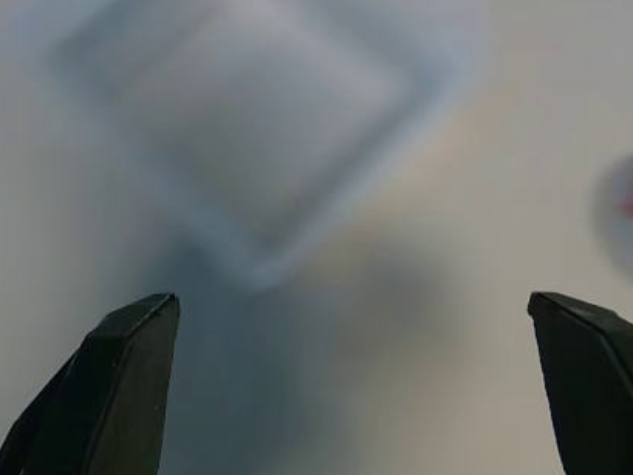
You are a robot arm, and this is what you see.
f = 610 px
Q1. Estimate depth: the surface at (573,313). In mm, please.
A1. 110 millimetres

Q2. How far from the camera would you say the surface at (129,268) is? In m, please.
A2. 0.202 metres

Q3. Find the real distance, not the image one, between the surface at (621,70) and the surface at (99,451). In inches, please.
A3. 8.6 inches

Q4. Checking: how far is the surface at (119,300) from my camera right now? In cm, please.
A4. 19.7 centimetres

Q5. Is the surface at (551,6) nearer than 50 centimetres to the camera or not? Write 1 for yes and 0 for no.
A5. 1

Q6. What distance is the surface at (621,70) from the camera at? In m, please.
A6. 0.222 metres

